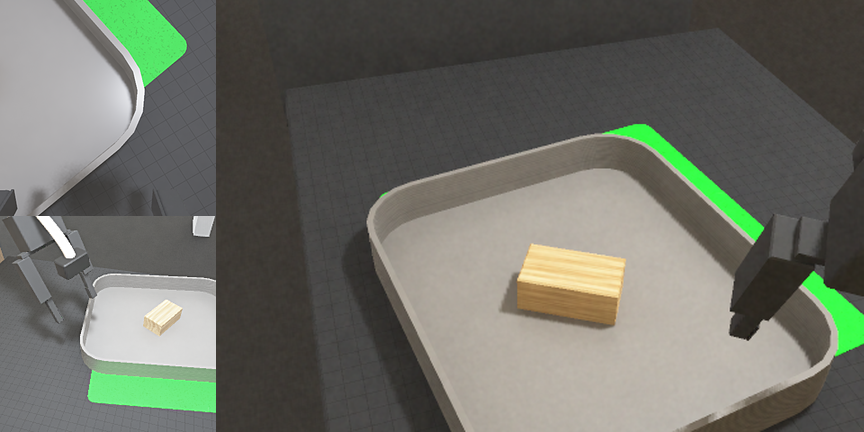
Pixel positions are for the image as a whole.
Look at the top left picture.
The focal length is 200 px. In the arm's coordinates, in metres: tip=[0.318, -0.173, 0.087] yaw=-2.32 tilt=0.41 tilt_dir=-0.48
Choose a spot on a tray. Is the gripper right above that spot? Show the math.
Tray: pixel (23, 112)
Spot straight below the gripper: (103, 165)
Gap right in the picture ≈ -0.078 m
Gap up in the picture ≈ 0.052 m
Picture right, in the arm's axes = (cos(yaw), sin(yaw)) = (cos(-2.32), sin(-2.32)) = (-0.681, -0.732)
Picture up, in the arm's axes = (-sin(yaw), cos(yaw)) = (0.732, -0.681)
Move = gap right × picture right + gap up × picture up = -0.078 × (-0.681, -0.732) + 0.052 × (0.732, -0.681) = (0.091, 0.022) m
New position = tip + move = (0.318, -0.173) + (0.091, 0.022) = (0.409, -0.151) m
Distance to move = √(0.091² + 0.022²) = 0.094 m
Lined up (within 0.02 m)? 0.094 ≥ 0.02, so no
